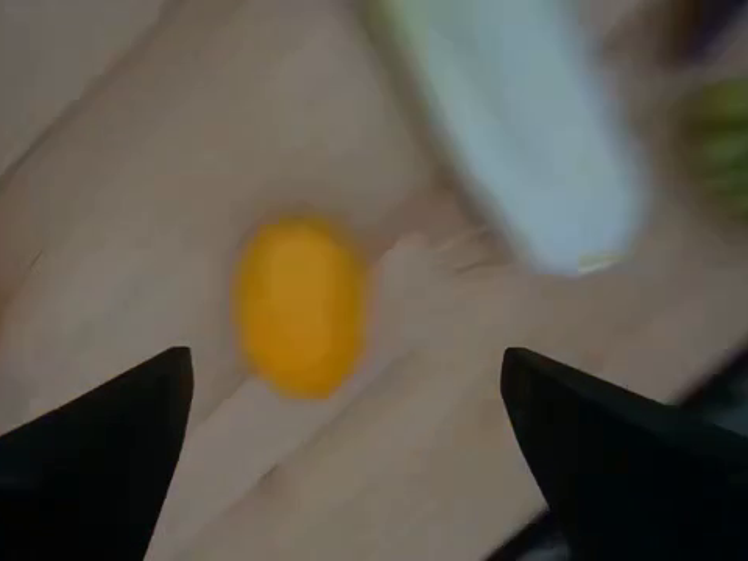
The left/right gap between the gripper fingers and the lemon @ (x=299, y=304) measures 1.3 cm to the left.
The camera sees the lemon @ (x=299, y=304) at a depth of 18.8 cm.
